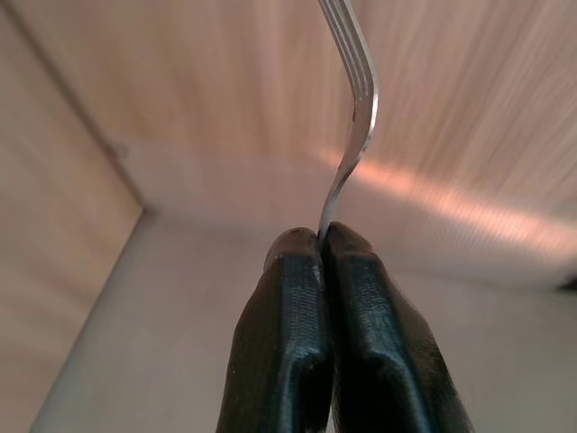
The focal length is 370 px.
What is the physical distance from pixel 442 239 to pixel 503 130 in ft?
0.94

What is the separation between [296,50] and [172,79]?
206mm

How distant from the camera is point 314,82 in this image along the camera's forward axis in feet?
1.61

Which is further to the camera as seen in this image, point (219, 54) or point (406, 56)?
point (219, 54)

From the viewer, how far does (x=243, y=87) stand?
52.7cm

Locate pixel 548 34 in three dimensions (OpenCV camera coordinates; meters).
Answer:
(0.281, -0.196, 0.382)

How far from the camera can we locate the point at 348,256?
2.84 inches

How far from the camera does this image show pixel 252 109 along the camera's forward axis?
0.56 metres

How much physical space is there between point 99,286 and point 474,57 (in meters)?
0.81

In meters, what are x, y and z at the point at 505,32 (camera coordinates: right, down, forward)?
(0.239, -0.202, 0.389)

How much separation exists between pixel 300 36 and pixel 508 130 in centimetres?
31.4

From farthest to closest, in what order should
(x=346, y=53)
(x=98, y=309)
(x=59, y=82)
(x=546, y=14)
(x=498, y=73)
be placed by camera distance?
(x=98, y=309) > (x=59, y=82) > (x=498, y=73) > (x=546, y=14) > (x=346, y=53)

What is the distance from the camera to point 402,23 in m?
0.40

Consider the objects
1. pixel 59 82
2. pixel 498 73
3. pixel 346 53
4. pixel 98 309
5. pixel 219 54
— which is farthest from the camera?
pixel 98 309

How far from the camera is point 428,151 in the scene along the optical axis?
1.814 ft

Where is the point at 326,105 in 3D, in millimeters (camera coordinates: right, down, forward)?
(55, -160, 522)

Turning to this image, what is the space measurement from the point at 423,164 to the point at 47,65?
2.064 ft

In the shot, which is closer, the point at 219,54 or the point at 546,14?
the point at 546,14

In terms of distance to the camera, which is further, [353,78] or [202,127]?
[202,127]

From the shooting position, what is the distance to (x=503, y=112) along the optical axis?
0.47m

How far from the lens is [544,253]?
2.268 ft

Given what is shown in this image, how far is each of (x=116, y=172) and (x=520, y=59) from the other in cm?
75.9

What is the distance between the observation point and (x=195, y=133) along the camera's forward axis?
64.0cm
